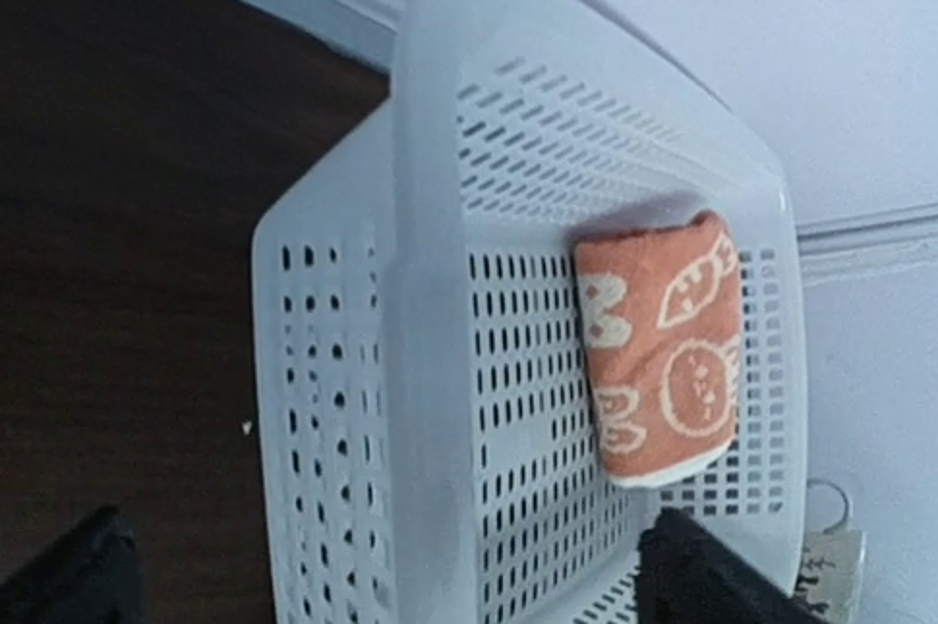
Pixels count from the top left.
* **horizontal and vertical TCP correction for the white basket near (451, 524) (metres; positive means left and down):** -0.009, -0.011
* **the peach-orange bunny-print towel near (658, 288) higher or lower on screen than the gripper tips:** higher
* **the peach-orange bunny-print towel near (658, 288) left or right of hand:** right
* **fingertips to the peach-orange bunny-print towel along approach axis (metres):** 0.190
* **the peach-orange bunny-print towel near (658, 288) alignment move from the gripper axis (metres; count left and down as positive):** -0.129, 0.065
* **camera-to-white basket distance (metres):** 0.086
